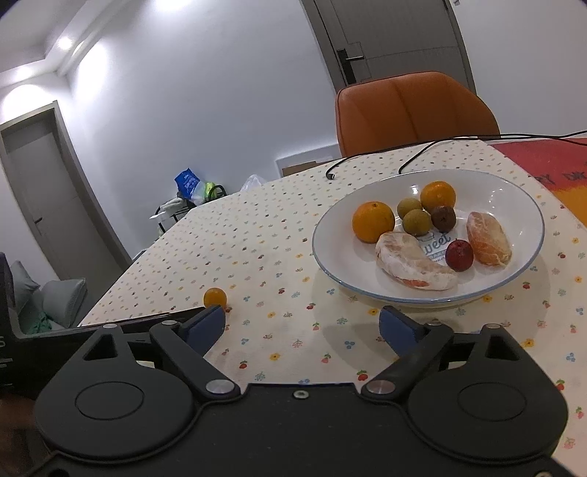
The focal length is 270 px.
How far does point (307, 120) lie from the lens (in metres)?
1.606

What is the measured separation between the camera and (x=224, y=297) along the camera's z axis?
26.0 centimetres

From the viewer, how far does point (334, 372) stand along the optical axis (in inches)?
6.39

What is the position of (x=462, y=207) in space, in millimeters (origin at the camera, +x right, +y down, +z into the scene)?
(166, -37, 247)

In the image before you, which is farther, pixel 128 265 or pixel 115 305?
pixel 128 265

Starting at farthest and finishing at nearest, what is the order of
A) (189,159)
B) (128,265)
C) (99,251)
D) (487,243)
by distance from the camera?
(128,265) > (99,251) > (189,159) > (487,243)

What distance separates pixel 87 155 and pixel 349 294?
2944 millimetres

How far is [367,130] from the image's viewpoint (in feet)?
1.926

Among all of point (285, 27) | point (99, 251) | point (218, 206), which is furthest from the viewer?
point (99, 251)

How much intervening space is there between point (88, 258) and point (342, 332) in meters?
2.805

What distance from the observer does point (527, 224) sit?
0.543ft

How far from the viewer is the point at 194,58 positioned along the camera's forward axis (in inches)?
57.57

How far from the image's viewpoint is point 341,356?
172 millimetres

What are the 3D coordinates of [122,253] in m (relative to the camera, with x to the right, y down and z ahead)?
(-1.811, 0.108, 2.351)

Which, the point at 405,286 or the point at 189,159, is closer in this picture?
the point at 405,286

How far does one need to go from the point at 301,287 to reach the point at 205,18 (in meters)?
1.967

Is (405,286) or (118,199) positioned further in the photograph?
(118,199)

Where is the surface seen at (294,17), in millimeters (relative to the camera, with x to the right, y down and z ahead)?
(-44, -1360, 1241)

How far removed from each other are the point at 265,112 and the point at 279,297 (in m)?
1.647

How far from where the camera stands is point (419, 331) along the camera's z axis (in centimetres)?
9.0

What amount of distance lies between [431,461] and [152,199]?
2564 mm

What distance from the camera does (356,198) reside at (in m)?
0.292

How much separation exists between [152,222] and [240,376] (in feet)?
8.344
